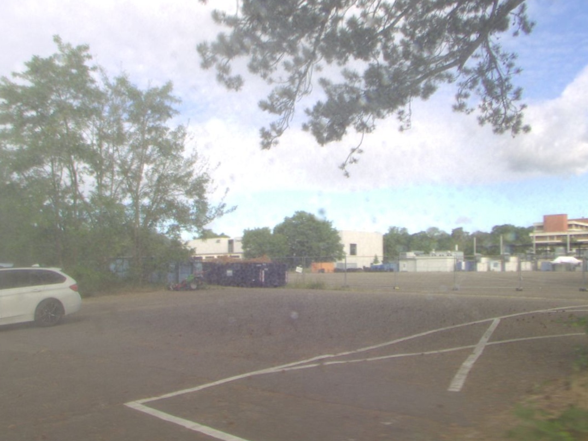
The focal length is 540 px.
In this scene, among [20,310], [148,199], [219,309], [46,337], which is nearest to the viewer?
[46,337]

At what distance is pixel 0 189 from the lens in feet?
68.6

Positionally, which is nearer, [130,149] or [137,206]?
[130,149]

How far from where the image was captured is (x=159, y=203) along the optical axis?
26.8 meters

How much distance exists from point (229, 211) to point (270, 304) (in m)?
9.10

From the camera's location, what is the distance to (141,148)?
82.9 ft

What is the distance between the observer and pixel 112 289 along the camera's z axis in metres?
24.4

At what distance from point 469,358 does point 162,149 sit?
20199 millimetres

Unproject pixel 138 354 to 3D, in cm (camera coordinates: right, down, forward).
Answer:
(-257, 213, 864)

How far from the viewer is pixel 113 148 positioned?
89.0 feet

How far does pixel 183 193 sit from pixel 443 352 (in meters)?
20.8

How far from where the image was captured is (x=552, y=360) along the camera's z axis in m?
7.58

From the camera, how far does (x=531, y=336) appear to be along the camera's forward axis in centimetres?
973

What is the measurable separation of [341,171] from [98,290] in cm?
1651

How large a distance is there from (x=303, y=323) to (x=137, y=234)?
629 inches

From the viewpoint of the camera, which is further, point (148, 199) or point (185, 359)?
point (148, 199)

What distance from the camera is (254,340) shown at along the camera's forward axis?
9914 millimetres

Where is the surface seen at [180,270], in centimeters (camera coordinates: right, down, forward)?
(-626, 262, 2910)

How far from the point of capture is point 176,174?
26.2m

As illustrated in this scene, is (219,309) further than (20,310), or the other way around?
(219,309)

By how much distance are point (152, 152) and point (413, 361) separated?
22442mm

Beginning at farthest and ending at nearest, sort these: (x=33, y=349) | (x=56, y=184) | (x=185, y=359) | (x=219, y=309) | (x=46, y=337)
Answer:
1. (x=56, y=184)
2. (x=219, y=309)
3. (x=46, y=337)
4. (x=33, y=349)
5. (x=185, y=359)

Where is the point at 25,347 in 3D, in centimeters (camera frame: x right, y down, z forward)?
(-507, 229, 982)
